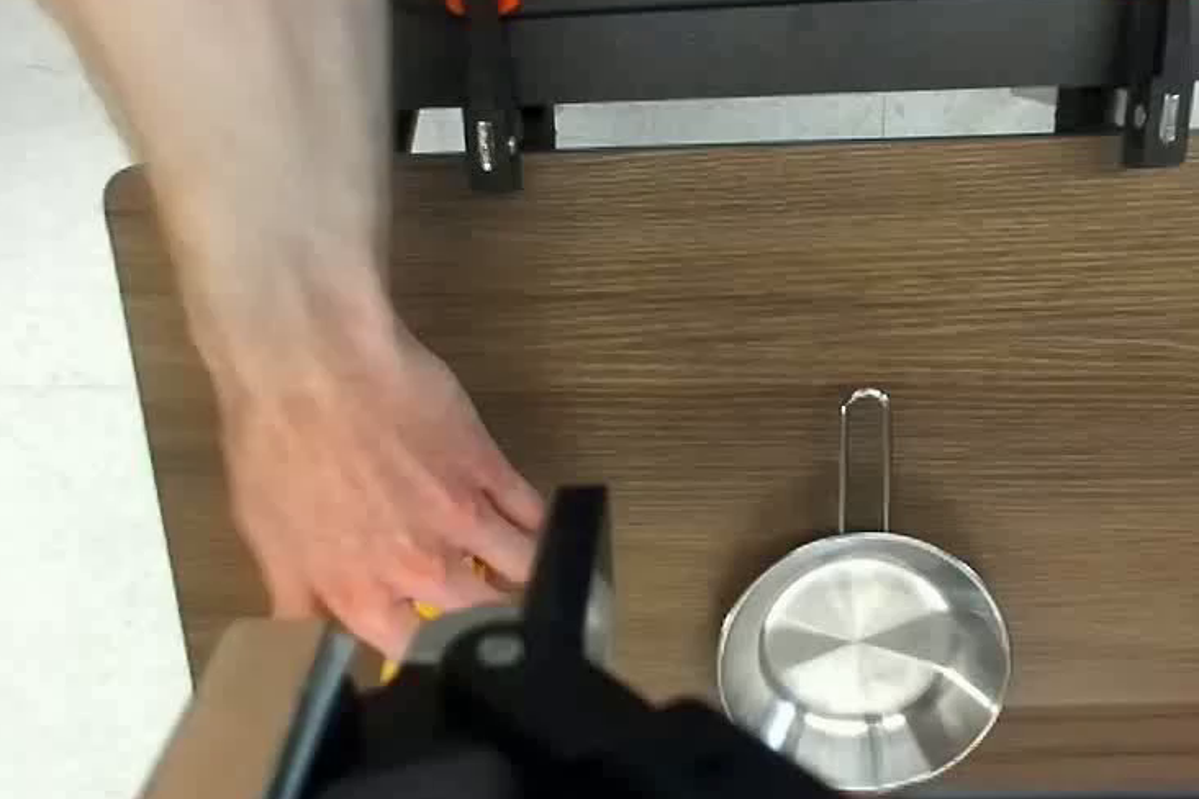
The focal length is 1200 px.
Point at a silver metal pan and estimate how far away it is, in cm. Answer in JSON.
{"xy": [860, 632], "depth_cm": 56.9}
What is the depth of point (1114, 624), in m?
0.577
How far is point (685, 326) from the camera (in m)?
0.534
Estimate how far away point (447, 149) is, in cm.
55.3
